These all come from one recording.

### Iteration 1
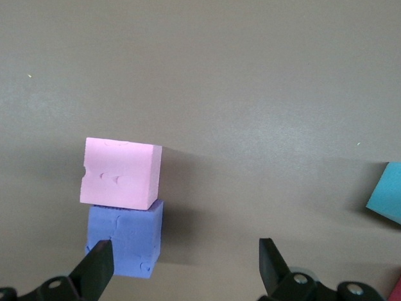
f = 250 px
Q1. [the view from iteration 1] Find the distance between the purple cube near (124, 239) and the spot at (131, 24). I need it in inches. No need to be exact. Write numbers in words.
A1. nine inches


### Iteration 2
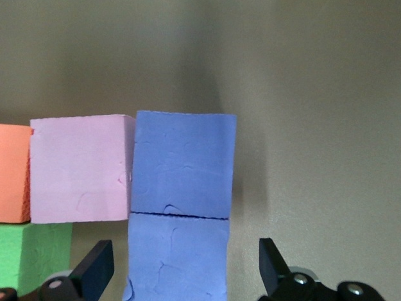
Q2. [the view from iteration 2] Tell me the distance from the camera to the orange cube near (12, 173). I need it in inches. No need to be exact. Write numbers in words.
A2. six inches

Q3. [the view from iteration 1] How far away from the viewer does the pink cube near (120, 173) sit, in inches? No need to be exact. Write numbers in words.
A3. nine inches

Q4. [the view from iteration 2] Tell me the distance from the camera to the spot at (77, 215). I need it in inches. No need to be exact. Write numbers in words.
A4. six inches

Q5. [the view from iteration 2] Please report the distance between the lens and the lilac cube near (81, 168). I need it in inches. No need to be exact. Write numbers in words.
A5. six inches

